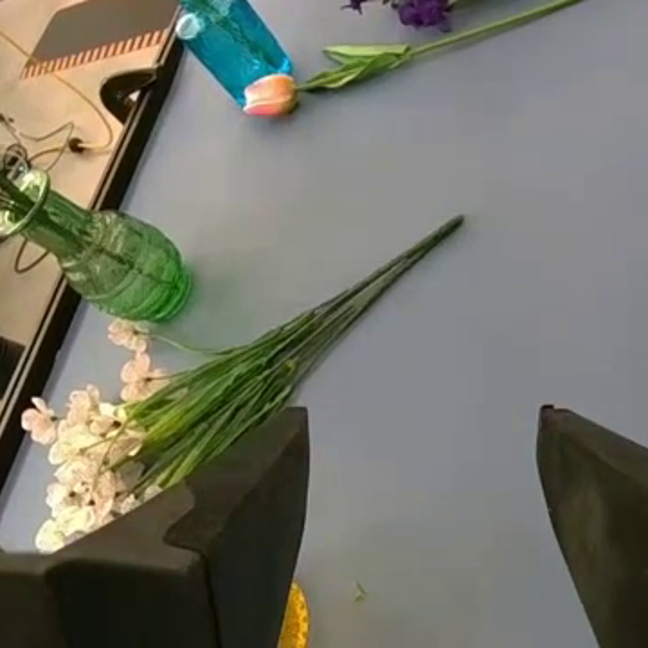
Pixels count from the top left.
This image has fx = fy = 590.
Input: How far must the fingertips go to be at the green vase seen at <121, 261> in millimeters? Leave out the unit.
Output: 359
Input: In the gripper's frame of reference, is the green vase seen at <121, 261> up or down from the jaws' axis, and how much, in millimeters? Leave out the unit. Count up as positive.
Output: -40
